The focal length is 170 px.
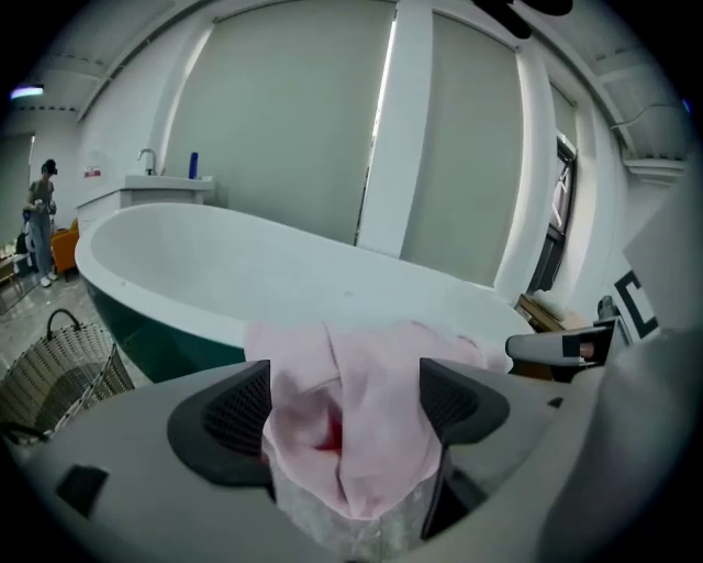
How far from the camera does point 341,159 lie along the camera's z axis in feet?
2.440

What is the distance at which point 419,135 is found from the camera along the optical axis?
0.578 metres

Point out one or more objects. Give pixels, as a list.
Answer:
- person (42, 208)
- cloth (374, 373)

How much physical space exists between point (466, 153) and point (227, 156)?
1393 mm

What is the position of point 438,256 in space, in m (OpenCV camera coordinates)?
(0.532, -0.152, 0.931)

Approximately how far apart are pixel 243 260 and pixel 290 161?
577 millimetres

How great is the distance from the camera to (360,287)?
29.57 inches

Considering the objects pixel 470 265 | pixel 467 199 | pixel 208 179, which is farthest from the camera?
pixel 470 265

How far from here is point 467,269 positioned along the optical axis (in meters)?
0.955

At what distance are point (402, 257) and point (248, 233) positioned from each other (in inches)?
31.84

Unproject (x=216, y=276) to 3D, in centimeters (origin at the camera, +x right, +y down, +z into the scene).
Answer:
(-55.6, -2.2, 58.3)

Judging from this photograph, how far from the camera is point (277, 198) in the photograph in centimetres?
81.8

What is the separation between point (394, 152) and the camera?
61.4cm

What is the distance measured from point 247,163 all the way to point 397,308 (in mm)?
1141

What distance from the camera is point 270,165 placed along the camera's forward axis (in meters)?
0.751

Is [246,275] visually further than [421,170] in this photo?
No

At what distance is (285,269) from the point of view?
27.57 inches

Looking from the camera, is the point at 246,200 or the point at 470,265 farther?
the point at 470,265
